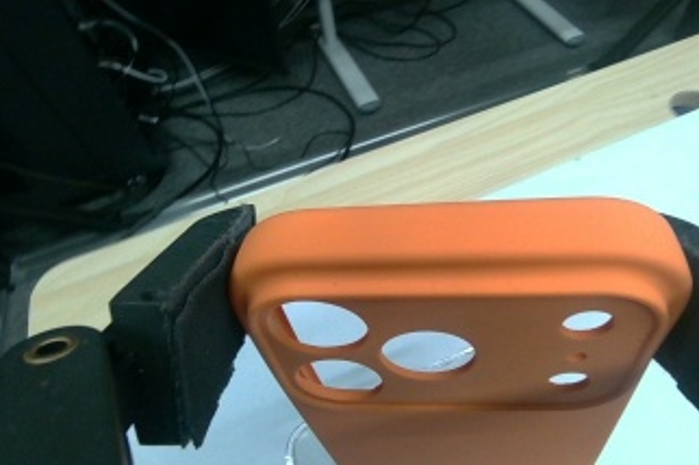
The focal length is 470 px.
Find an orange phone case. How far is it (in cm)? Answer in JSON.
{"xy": [548, 279], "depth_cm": 6.8}
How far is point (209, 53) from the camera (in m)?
1.45
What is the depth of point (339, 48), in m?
1.58
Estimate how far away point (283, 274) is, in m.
0.07
